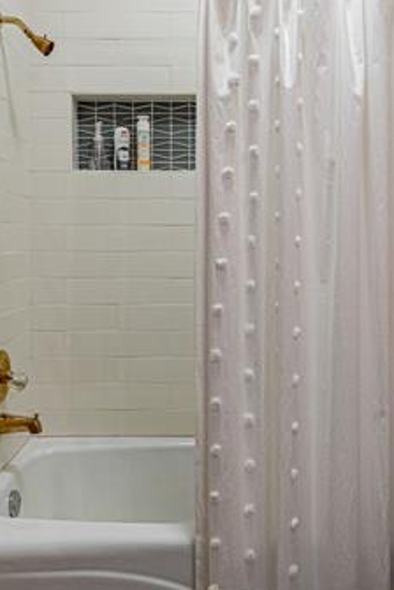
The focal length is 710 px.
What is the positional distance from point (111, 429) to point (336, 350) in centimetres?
123

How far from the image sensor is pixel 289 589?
5.87 feet

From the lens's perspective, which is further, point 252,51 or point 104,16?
point 104,16

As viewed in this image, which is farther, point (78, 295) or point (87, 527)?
point (78, 295)

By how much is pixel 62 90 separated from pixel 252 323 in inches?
54.6

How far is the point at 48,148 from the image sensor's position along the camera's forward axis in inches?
104

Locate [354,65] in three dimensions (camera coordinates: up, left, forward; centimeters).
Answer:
(56, -38, 169)

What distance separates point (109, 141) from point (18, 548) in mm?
1496

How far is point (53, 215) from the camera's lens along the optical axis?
2.67 metres

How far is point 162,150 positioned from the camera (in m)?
2.69

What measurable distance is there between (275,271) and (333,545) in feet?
2.25

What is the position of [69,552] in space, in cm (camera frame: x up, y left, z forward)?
(-65, 32, 186)

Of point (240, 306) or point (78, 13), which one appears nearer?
point (240, 306)

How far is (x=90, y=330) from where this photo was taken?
270cm

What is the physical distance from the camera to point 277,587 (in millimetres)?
1813

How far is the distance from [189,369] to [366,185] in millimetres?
1212

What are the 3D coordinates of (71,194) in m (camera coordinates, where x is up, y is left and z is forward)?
(0.39, 0.47, 2.66)

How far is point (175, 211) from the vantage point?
267 centimetres

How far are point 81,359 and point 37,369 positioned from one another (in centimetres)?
17

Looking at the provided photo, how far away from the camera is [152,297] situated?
2.69m

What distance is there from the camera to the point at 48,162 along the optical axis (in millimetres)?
2655
